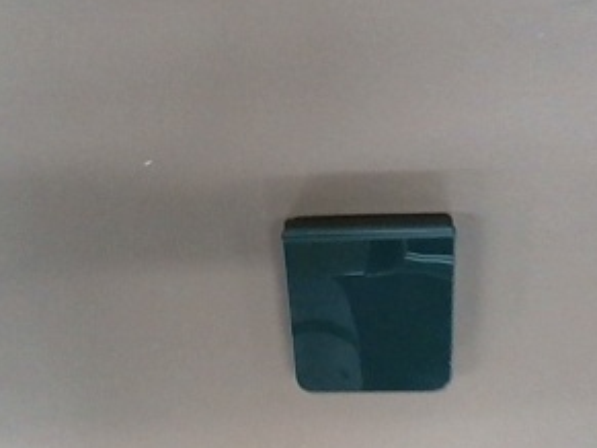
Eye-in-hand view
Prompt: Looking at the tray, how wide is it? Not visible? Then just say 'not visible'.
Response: not visible

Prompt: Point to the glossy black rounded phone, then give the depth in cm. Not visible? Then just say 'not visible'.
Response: (372, 303), 33.8 centimetres

